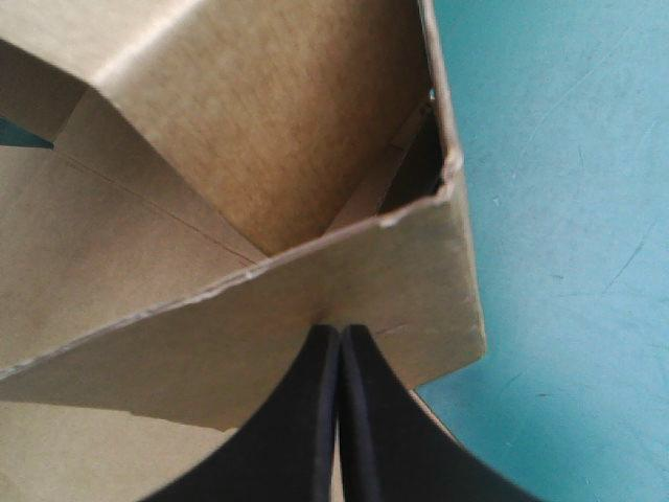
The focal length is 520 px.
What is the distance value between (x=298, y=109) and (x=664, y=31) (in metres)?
0.234

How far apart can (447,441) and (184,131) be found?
0.080m

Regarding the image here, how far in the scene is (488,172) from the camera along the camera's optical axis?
0.277 meters

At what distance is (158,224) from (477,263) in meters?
0.207

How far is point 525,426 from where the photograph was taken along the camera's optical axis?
0.777 feet

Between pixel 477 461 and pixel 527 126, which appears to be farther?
pixel 527 126

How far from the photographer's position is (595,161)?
10.25 inches

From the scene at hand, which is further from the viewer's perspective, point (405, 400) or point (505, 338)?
point (505, 338)

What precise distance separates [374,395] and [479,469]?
0.023 metres

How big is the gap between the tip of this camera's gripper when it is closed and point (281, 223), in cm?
4.5

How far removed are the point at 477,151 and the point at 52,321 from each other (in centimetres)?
29.9

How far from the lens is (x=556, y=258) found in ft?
0.830

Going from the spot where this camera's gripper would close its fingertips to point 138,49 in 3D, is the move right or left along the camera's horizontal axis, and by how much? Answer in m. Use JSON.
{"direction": "left", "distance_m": 0.039}

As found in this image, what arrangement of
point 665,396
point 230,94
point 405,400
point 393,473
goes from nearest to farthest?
1. point 393,473
2. point 405,400
3. point 230,94
4. point 665,396

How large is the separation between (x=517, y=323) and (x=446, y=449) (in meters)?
0.193

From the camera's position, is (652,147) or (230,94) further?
(652,147)

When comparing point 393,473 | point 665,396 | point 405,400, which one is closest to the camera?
point 393,473

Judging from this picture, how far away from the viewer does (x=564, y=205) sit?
0.850 feet

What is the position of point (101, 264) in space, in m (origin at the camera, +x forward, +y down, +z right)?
(0.355, 0.026, -0.158)

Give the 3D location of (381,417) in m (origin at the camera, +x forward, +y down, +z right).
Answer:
(0.081, 0.030, 0.007)

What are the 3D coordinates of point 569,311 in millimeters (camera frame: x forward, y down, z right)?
(245, 40, 111)

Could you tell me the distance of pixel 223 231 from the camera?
1.073 feet

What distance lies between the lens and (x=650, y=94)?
0.856 ft

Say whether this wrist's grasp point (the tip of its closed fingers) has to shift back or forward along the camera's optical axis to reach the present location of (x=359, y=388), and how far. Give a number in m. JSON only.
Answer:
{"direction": "back", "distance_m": 0.033}

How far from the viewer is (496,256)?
0.263 metres

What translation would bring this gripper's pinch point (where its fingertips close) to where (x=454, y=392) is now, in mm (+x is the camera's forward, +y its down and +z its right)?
(127, 48, 57)

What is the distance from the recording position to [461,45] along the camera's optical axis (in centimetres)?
30.5
